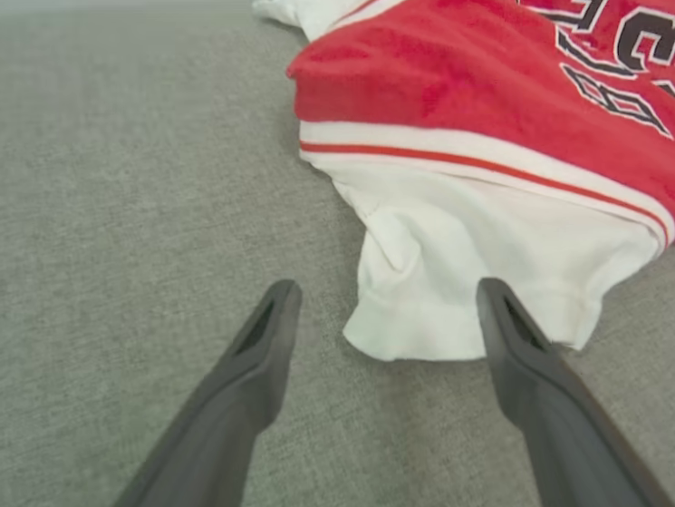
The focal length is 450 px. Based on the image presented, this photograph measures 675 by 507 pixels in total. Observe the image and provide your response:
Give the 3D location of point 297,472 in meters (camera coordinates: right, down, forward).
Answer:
(-0.010, 0.055, 0.117)

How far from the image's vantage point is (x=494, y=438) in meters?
0.127

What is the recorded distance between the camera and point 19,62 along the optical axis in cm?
20.9

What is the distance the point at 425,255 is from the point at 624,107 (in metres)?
0.155

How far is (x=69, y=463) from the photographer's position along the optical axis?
112 mm

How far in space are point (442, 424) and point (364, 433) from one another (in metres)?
0.022

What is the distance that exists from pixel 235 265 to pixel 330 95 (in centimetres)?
6.8

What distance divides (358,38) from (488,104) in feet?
0.179

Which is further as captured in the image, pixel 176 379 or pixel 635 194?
pixel 635 194

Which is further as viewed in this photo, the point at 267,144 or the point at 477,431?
the point at 267,144

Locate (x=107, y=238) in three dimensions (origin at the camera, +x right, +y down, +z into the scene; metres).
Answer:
(-0.073, -0.005, 0.149)

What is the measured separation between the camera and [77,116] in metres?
0.185

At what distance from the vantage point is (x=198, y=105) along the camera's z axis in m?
0.195

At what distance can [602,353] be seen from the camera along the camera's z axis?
0.476ft

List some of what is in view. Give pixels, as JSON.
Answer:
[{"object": "sleeve", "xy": [468, 273]}]

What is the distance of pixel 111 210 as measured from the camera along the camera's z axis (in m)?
0.156

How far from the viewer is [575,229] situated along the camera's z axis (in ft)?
0.473

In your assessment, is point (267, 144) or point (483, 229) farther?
point (267, 144)
